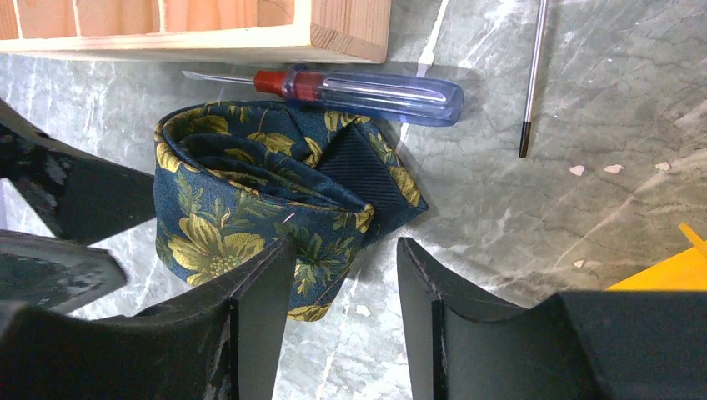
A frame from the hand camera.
With respect to the fingers, the light wooden divided box at pixel (224, 31) is located on the left.
With respect to the gripper tips, the lateral displacement of the little blue-handled screwdriver at pixel (393, 97) is 2 cm to the right.
The range from the camera to the light wooden divided box at pixel (224, 31) is 13 cm.
The fingertips would draw level with the little blue-handled screwdriver at pixel (393, 97) after a forward move of 4 cm.
